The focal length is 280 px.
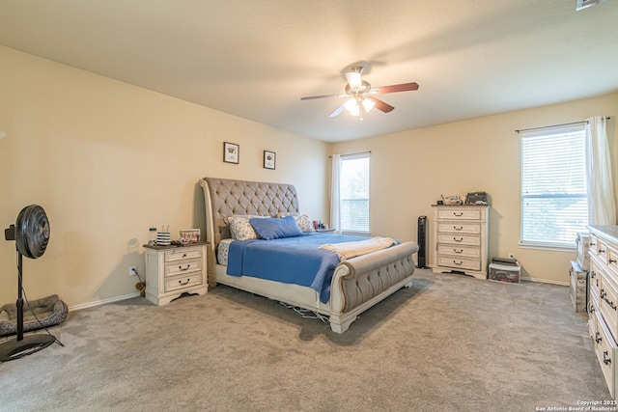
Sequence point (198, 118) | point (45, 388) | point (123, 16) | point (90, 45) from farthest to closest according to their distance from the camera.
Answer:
point (198, 118)
point (90, 45)
point (123, 16)
point (45, 388)

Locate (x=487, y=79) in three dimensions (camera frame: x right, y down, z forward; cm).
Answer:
(211, -150, 327)

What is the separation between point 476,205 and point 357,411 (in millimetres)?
3965

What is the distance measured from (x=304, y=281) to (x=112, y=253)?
241 cm

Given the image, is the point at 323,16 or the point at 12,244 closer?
the point at 323,16

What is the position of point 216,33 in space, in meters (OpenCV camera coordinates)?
(-0.81, -1.52, 2.42)

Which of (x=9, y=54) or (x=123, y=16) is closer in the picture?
(x=123, y=16)

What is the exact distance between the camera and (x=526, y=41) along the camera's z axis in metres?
2.52

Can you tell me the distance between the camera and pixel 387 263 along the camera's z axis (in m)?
3.12

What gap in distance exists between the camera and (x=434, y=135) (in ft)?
17.1

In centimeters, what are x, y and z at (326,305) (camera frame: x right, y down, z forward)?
(17, 94, 260)

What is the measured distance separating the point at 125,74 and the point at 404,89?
314cm

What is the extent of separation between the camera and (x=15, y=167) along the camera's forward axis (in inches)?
107

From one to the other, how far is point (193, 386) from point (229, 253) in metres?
2.03

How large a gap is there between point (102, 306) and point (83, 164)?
163cm

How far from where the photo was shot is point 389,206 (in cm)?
575

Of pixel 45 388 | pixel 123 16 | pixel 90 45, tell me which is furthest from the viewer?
pixel 90 45

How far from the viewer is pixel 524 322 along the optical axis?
2.73 m

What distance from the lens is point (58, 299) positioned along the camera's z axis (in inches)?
112

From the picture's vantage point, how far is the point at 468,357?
2.11 metres

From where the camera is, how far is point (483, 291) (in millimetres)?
3719

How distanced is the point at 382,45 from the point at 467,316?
9.37 feet
